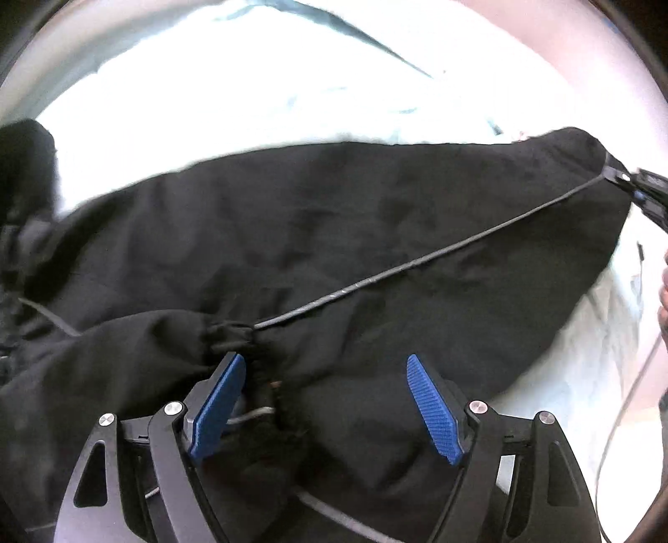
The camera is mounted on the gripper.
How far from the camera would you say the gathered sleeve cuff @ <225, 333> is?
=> 0.123 meters.
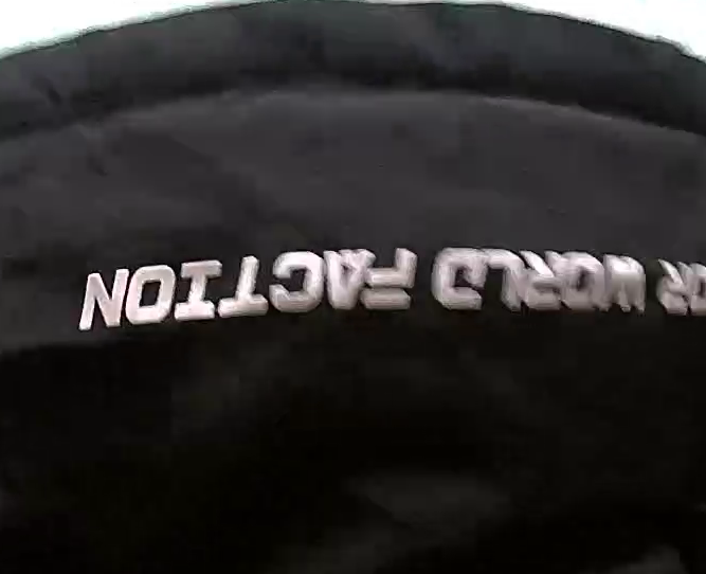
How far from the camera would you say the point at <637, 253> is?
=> 0.107 meters.
